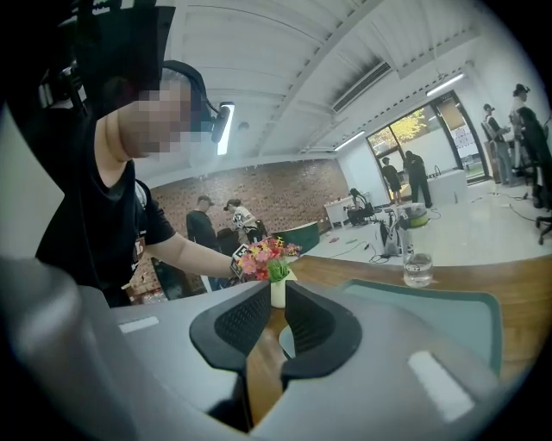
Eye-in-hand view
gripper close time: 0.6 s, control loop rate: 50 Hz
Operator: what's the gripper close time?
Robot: 0.6 s
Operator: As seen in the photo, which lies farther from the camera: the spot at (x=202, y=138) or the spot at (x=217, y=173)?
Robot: The spot at (x=217, y=173).
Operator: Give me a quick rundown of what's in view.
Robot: A fisheye view over a wooden table with a small vase of colorful flowers, a green tray and a clear glass container. A person in a black t-shirt and cap with a blurred face is on the left, reaching toward the flowers. Behind is a bright white room with a brick wall, large windows and several other people standing around.
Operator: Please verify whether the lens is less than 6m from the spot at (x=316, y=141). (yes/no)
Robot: Yes.
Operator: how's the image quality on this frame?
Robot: It's brightly lit but a bit soft, with strong fisheye distortion and dark corners.
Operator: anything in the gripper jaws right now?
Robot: Not clear; the vase is right at the jaw tips
